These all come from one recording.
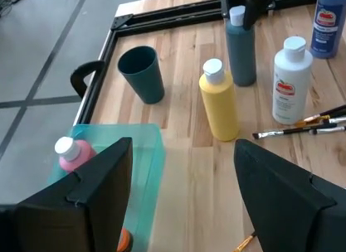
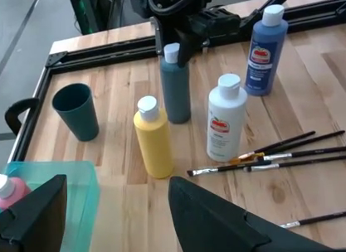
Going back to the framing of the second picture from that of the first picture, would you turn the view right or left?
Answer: Right.
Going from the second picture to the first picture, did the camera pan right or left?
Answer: Left.
